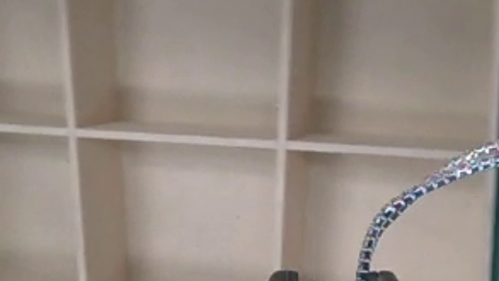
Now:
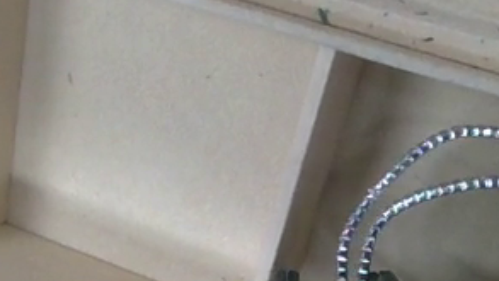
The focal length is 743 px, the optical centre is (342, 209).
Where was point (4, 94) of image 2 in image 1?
[105, 27]
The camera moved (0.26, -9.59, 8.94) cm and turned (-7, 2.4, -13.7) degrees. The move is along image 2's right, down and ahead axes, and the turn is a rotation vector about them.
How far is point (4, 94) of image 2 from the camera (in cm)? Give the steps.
Match in image 1: (105, 27)
Lens distortion: small
Without the rotation = (105, 27) rotated by (7, -2.4, 13.7) degrees = (124, -134)
Disparity in y = -134 − 94 = -228 px
Pixels from centre = -134 − 209 = -343 px
Depth = (focal length × move down − pixels from centre × move ahead) ÷ disparity = (743 × (-9.59) − (-343) × 8.94) ÷ (-228) = (-7125.37 − (-3066.42)) ÷ (-228) = -4058.95 ÷ (-228) = 17.8 cm
